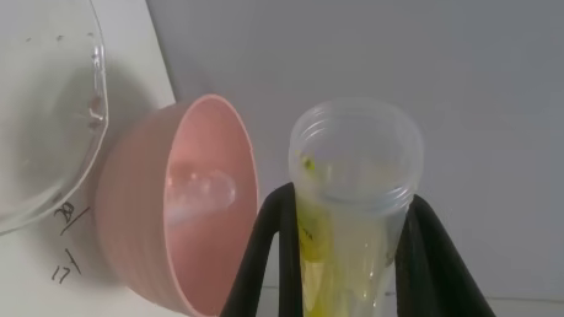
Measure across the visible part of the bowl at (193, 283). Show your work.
Physical size: about 12.8 cm
Edge pixels: (144, 296), (211, 95)
Size in the image = sqrt((211 - 144)^2 + (296 - 95)^2) = 212 px
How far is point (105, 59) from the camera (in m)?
0.256
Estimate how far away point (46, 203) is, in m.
0.213
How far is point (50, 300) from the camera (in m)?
0.217
